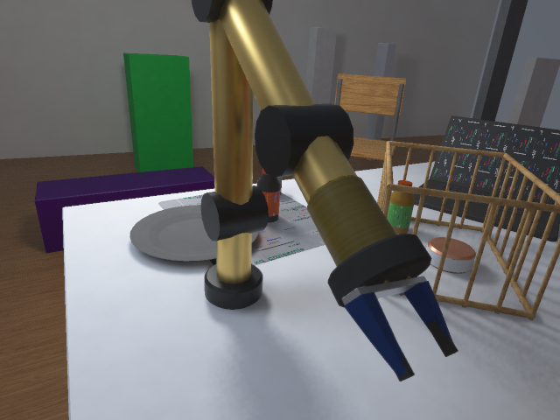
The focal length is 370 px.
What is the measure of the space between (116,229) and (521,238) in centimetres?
72.1

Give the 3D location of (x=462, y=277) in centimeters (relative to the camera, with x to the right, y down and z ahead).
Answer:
(32.8, 12.2, 66.9)

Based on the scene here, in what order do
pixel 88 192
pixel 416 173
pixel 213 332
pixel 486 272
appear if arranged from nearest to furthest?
pixel 213 332, pixel 486 272, pixel 416 173, pixel 88 192

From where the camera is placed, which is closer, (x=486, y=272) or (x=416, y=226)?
(x=416, y=226)

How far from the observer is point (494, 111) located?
1747mm

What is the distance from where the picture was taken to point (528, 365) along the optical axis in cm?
48.2

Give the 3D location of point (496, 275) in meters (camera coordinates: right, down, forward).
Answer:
(0.397, 0.120, 0.684)

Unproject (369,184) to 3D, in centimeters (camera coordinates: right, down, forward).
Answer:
(27.3, -7.8, 113.2)

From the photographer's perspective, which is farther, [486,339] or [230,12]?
[486,339]

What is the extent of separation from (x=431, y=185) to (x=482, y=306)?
592 mm

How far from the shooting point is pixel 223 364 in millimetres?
457

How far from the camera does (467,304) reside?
0.583 m

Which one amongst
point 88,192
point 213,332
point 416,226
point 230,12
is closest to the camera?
point 230,12

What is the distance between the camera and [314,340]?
503mm

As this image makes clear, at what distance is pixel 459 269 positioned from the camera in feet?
2.208

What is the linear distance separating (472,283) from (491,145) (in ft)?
2.289

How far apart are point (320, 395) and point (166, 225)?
0.496 meters

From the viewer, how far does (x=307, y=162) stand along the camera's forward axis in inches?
13.33

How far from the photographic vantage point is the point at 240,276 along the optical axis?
552 millimetres

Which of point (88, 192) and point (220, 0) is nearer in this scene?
point (220, 0)

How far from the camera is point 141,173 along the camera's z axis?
6.966ft

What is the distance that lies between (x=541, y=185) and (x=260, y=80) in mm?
495

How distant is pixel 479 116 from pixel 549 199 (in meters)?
0.841
